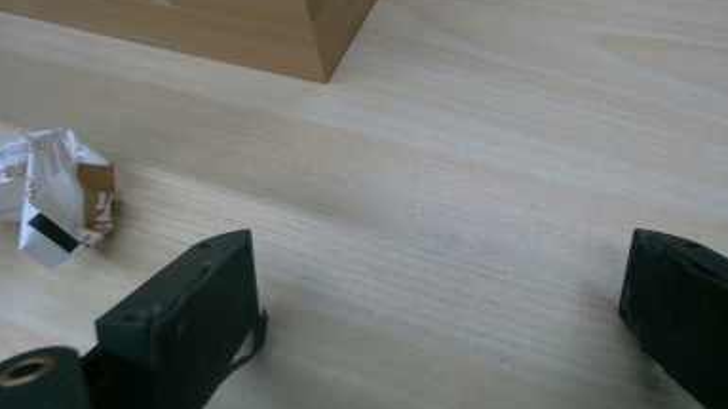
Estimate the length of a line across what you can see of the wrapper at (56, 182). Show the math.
Actual size ≈ 3.4 cm
Edges: (56, 130), (56, 265)
Apparent size = 265 - 130 = 135 px
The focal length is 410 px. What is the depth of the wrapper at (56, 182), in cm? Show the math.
Depth = focal length * actual size / apparent size = 410 * 3.4 / 135 = 10.3 cm
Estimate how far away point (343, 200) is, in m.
0.12
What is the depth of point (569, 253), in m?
0.11
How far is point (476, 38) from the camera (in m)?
0.15
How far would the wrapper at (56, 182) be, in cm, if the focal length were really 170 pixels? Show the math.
Depth = focal length * actual size / apparent size = 170 * 3.4 / 135 = 4.3 cm
